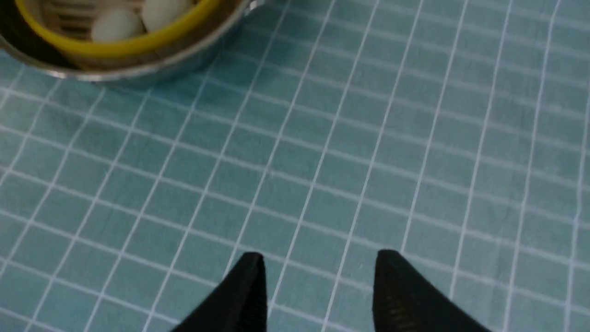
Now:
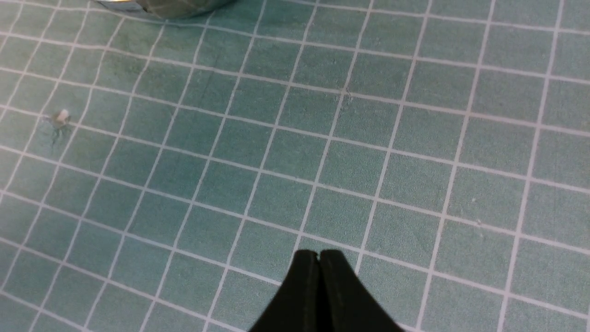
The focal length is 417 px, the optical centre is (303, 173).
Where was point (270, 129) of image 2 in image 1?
[199, 194]
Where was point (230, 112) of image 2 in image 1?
[164, 175]
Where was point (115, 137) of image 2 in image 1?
[48, 186]
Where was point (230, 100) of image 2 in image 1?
[164, 164]
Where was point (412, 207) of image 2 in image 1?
[312, 271]
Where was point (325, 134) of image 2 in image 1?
[247, 204]
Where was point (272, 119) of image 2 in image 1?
[202, 185]
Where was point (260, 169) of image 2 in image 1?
[187, 228]
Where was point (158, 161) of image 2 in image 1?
[90, 213]
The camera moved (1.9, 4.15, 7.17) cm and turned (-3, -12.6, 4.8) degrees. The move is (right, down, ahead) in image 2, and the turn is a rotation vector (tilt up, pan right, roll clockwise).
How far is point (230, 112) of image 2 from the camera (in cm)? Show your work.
Same point in image 1: (164, 175)
Lens distortion: small
Corrected for the turn = (164, 175) rotated by (3, 12.6, -4.8) degrees = (260, 161)
Shift in y = 161 − 112 = 49 px
Pixels from centre = 161 − 173 = -12 px
Depth = (focal length × move down − pixels from centre × move ahead) ÷ shift = (417 × 4.15 − (-12) × 7.17) ÷ 49 = (1730.55 − (-86.04)) ÷ 49 = 1816.59 ÷ 49 = 37.1 cm
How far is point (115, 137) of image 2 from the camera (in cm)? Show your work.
Same point in image 1: (48, 186)
Lens distortion: small
Corrected for the turn = (48, 186) rotated by (3, 12.6, -4.8) degrees = (162, 179)
Shift in x = 162 − 115 = 47 px
Pixels from centre = 162 − 303 = -141 px
Depth = (focal length × move right − pixels from centre × move ahead) ÷ shift = (417 × 1.9 − (-141) × 7.17) ÷ 47 = (792.3 − (-1010.97)) ÷ 47 = 1803.27 ÷ 47 = 38.4 cm
